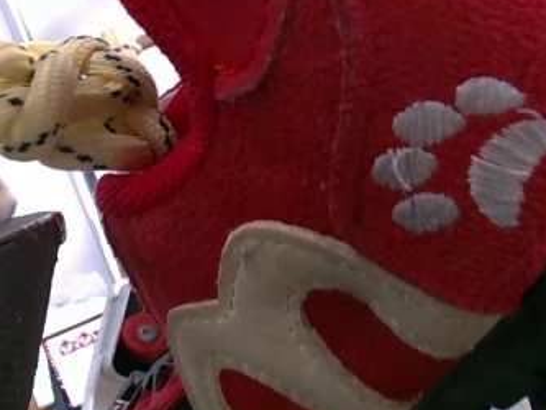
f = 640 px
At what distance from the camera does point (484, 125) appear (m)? Roughly 0.065 meters.
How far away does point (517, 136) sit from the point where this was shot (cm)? Roughly 6.5 centimeters.
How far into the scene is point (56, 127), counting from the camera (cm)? Roughly 8.4 centimeters.
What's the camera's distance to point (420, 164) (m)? Roughly 0.067 meters.
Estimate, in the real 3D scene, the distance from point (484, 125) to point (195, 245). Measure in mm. Roughly 40 millimeters.
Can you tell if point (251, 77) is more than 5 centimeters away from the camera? Yes.
